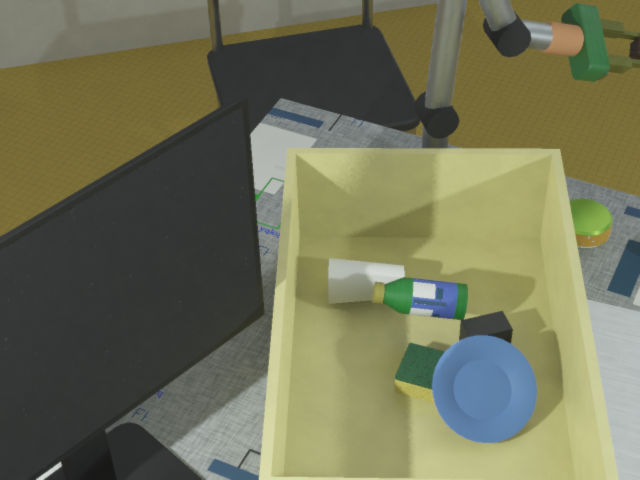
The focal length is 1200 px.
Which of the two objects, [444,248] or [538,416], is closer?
[538,416]

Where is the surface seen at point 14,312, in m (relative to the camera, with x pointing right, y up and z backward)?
(-0.312, -0.074, -1.230)

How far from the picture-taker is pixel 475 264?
5.996 feet

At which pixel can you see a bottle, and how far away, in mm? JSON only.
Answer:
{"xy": [423, 297], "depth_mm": 1655}

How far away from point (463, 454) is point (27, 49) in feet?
8.307

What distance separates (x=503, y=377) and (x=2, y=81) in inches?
97.52

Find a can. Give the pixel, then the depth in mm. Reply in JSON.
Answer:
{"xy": [590, 223], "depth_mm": 1841}

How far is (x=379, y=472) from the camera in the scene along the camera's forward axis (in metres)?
1.552

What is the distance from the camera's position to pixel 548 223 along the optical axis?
1.782 metres

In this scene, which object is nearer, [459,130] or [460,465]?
[460,465]

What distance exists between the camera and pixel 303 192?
1.819 metres

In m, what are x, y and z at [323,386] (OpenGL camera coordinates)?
(0.005, -0.202, -1.659)

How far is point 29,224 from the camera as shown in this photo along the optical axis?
118.7 centimetres

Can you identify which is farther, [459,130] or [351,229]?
[459,130]

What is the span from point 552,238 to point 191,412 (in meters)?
0.573

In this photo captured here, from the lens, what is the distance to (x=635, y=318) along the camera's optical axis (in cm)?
174.2

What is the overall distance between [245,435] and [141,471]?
0.478 feet

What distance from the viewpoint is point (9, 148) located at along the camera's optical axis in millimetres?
3422

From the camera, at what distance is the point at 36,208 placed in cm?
323.0
